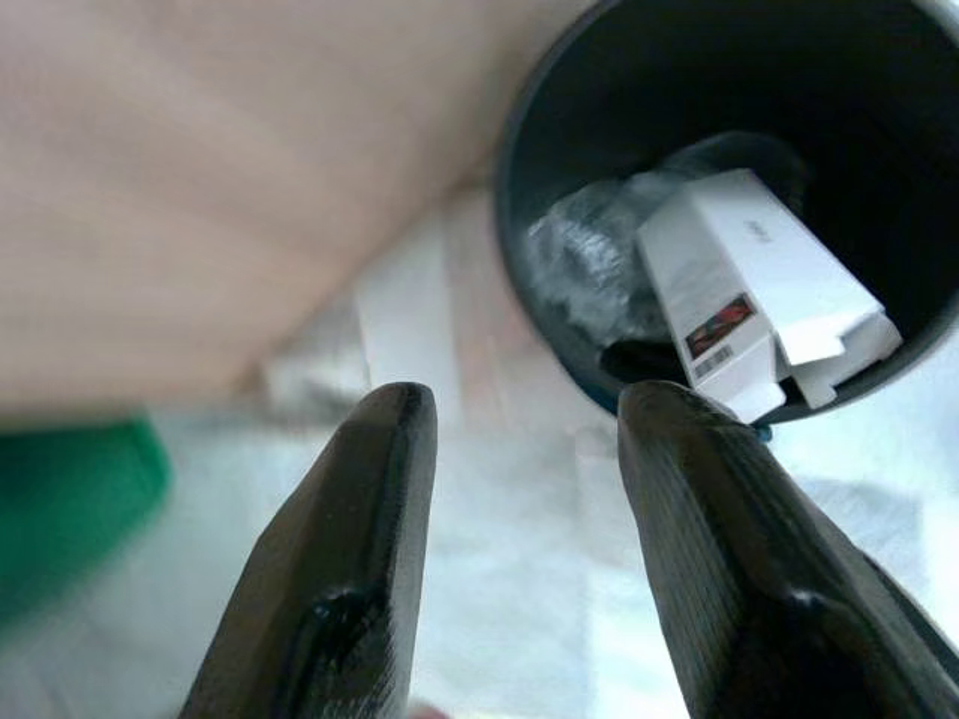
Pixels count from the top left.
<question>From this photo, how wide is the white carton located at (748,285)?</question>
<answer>12.3 centimeters</answer>
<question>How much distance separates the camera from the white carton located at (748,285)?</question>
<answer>39.2 centimeters</answer>
